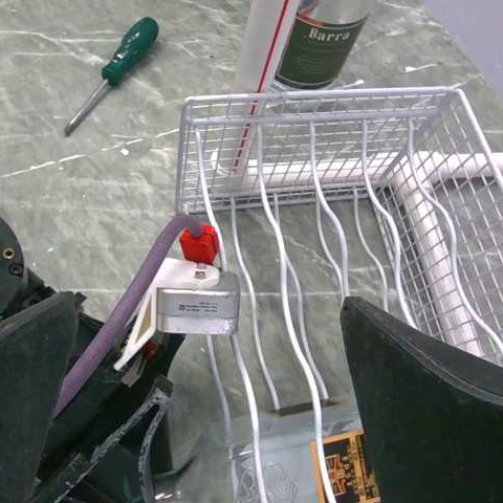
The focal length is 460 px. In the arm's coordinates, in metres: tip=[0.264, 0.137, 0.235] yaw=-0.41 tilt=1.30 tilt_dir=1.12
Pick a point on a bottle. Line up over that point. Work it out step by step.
Bottle: at (328, 51)
Going straight down, the gripper lands at: (173, 392)
Error right in the image ≈ 0.122 m
Error up in the image ≈ 0.295 m
Image right, in the arm's axes = (cos(yaw), sin(yaw)) = (cos(-0.41), sin(-0.41)) = (0.917, -0.399)
Image up, in the arm's axes = (-sin(yaw), cos(yaw)) = (0.399, 0.917)
Move = error right × image right + error up × image up = 0.122 × (0.917, -0.399) + 0.295 × (0.399, 0.917) = (0.230, 0.222) m
Target = tip + move = (0.264, 0.137) + (0.230, 0.222) = (0.494, 0.359) m
Distance to move = √(0.230² + 0.222²) = 0.320 m
Lined up before moving (within 0.02 m)? 0.320 ≥ 0.02, so no
